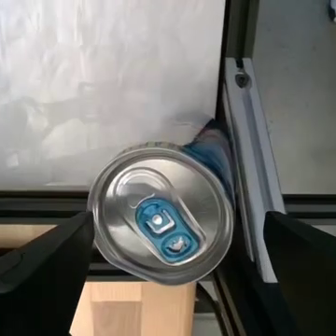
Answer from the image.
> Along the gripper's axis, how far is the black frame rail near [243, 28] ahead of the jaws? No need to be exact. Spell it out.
one hundred thirty-five millimetres
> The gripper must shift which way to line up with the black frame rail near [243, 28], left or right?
right
